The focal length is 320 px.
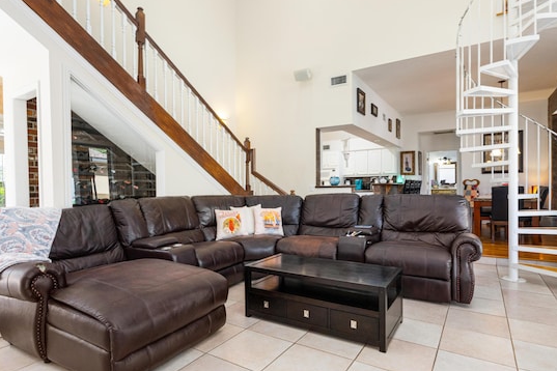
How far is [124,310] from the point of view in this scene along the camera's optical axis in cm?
160

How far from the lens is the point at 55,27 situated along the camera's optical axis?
297cm

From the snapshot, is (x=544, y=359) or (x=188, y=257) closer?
(x=544, y=359)

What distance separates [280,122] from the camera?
667 centimetres

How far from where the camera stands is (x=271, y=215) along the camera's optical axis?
13.9 ft

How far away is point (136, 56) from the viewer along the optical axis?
15.4 ft

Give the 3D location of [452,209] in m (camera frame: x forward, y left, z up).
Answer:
(3.49, -1.86, -0.27)

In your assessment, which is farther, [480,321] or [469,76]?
[469,76]

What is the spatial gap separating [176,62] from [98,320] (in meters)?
5.39

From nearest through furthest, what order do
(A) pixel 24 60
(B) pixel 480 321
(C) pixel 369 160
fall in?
(B) pixel 480 321 → (A) pixel 24 60 → (C) pixel 369 160

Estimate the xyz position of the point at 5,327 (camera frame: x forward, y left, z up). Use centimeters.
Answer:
(198, 179, -94)

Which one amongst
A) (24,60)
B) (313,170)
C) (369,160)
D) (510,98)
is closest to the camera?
(24,60)

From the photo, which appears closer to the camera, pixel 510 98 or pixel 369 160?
pixel 510 98

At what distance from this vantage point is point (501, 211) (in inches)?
210

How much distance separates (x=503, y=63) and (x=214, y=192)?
4.05 metres

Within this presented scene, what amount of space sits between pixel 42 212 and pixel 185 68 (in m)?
4.44

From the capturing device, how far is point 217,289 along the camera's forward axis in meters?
2.14

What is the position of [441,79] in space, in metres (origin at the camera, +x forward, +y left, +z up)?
(6.22, -3.05, 1.99)

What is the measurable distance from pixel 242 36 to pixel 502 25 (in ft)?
15.9

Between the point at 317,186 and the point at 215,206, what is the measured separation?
258 cm

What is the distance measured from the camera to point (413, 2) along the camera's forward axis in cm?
526

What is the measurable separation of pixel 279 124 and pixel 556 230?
4.65 m

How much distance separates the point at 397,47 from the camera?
5375 mm
